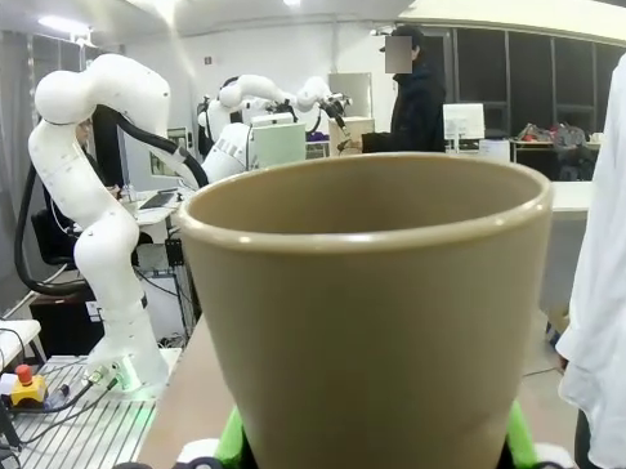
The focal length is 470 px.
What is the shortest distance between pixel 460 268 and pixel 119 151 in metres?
6.59

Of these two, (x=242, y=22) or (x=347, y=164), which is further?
(x=242, y=22)

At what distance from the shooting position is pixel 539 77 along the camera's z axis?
5544mm

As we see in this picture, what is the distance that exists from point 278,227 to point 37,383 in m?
1.11

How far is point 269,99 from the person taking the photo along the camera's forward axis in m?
2.35

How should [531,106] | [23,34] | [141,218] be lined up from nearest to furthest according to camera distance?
[141,218]
[23,34]
[531,106]

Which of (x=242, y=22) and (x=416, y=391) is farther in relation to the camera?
(x=242, y=22)

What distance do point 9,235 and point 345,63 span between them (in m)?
4.60

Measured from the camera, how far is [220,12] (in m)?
5.07

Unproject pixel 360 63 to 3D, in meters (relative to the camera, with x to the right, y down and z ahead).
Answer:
(0.607, -2.317, 5.930)

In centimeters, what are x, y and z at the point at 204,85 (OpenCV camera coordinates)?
(-151.6, -205.8, 603.9)

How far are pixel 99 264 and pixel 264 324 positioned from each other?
3.018 feet

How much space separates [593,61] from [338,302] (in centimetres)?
708.5

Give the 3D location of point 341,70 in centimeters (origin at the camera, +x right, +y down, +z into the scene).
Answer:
(36.7, -222.4, 595.7)

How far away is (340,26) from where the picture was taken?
5.81 metres

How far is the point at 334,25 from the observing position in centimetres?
580.4

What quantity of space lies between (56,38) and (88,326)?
4039 mm

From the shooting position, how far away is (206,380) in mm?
786

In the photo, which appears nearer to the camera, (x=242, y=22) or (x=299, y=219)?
(x=299, y=219)

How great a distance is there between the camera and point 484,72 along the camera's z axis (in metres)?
5.63

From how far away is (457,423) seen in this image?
0.07m

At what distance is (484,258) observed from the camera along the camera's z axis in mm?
60

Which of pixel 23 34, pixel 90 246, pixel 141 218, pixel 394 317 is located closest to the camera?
pixel 394 317
